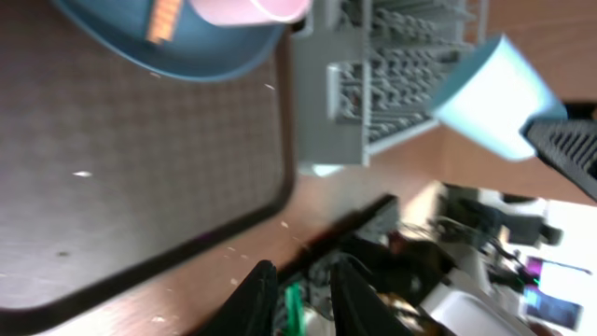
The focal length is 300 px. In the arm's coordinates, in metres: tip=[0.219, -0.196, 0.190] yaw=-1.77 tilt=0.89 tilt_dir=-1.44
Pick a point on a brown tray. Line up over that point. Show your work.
Brown tray: pixel (147, 164)
Spot straight below the gripper: (94, 177)
Offset right in the picture ≈ 0.039 m
Offset up in the picture ≈ 0.004 m
Picture right, in the arm's axes = (cos(yaw), sin(yaw)) = (cos(-1.77), sin(-1.77)) = (-0.198, -0.980)
Picture up, in the arm's axes = (-sin(yaw), cos(yaw)) = (0.980, -0.198)
Move = offset right × picture right + offset up × picture up = 0.039 × (-0.198, -0.980) + 0.004 × (0.980, -0.198) = (-0.004, -0.039) m
Target = tip + move = (0.219, -0.196) + (-0.004, -0.039) = (0.215, -0.235) m
Length of the move = √((-0.004)² + (-0.039)²) = 0.039 m
Lined up already (within 0.02 m)? 0.039 ≥ 0.02, so no
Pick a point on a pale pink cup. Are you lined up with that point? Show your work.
Pale pink cup: pixel (284, 15)
Spot straight below the gripper: (94, 177)
Offset right in the picture ≈ 0.109 m
Offset up in the picture ≈ 0.118 m
Picture right, in the arm's axes = (cos(yaw), sin(yaw)) = (cos(-1.77), sin(-1.77)) = (-0.198, -0.980)
Picture up, in the arm's axes = (-sin(yaw), cos(yaw)) = (0.980, -0.198)
Move = offset right × picture right + offset up × picture up = 0.109 × (-0.198, -0.980) + 0.118 × (0.980, -0.198) = (0.094, -0.130) m
Target = tip + move = (0.219, -0.196) + (0.094, -0.130) = (0.313, -0.326) m
Length of the move = √(0.094² + (-0.130)²) = 0.160 m
Lined up (within 0.02 m)? 0.160 ≥ 0.02, so no
